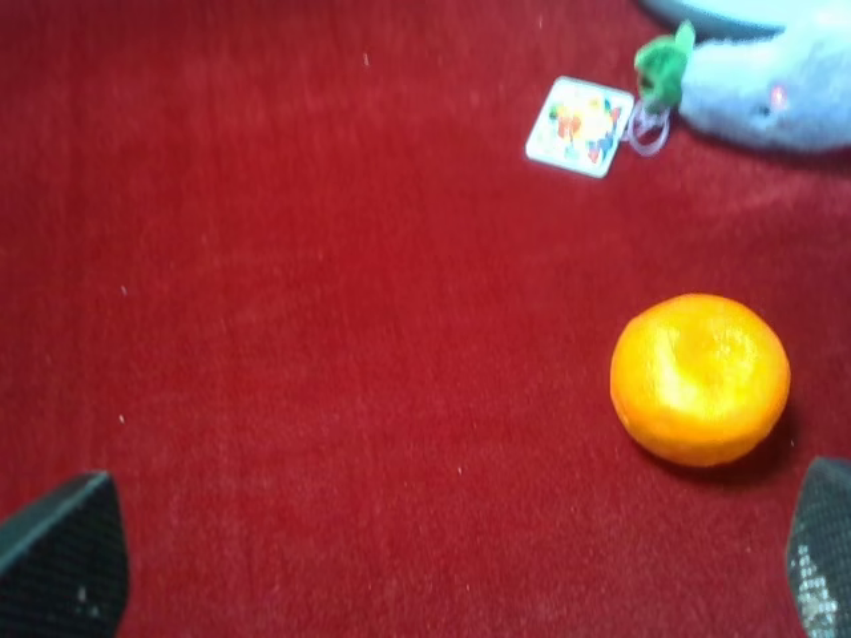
Identify whether the square tag is left or right of the gripper in the image.
right

What is the projected distance from the fingertips to the square tag along the approach direction? I need it in centimeters. Round it. Leave out the unit.
37

